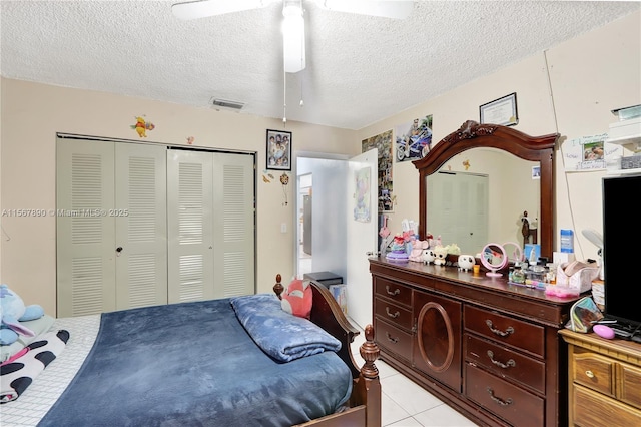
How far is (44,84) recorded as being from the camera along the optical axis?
105 inches

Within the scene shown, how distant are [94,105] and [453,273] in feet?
11.3

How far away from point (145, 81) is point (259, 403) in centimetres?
266

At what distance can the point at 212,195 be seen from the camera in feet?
11.0

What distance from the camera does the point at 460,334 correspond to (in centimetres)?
205

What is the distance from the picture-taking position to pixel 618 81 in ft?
5.66

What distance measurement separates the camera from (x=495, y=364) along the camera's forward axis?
72.3 inches

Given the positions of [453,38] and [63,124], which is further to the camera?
[63,124]

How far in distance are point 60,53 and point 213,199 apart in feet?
5.54

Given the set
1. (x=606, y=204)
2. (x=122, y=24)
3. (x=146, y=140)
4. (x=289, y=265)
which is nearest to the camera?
(x=606, y=204)

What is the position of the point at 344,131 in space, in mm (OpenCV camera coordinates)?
(311, -1079, 4039)

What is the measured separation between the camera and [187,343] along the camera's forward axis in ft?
5.41

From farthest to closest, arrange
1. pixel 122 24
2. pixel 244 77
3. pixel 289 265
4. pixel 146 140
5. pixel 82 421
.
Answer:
1. pixel 289 265
2. pixel 146 140
3. pixel 244 77
4. pixel 122 24
5. pixel 82 421

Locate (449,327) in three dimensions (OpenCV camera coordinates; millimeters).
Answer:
(889, 785, 2109)

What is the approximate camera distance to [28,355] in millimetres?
1413

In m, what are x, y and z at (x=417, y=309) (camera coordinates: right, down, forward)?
(0.75, 0.74, 2.38)

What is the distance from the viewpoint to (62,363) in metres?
1.45

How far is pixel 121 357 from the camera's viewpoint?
58.5 inches

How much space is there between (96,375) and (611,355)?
228 centimetres

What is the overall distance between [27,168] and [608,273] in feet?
13.6

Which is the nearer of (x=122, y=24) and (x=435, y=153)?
(x=122, y=24)

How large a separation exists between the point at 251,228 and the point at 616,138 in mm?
3105

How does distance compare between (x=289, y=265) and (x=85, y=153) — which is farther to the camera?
(x=289, y=265)
